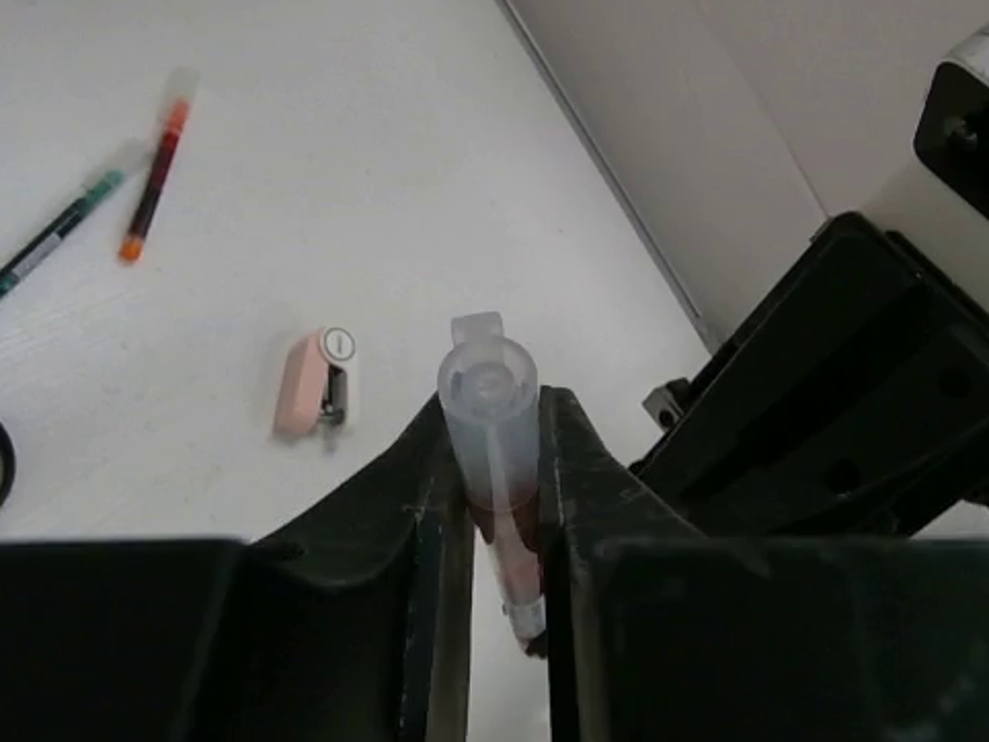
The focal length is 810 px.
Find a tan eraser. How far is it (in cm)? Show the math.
Location: (306, 367)
Opposite edges: (293, 436), (313, 335)
Size in the image = √((313 − 293)² + (436 − 335)²) = 103 px
True size ≈ 5.8 cm
Distance from the camera = focal length × true size ÷ size in the image = 810 × 5.8 ÷ 103 = 45.6 cm
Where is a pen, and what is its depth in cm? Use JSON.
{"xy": [97, 189], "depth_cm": 42.7}
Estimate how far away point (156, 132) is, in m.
0.471
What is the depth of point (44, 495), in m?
0.362
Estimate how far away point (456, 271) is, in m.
0.612
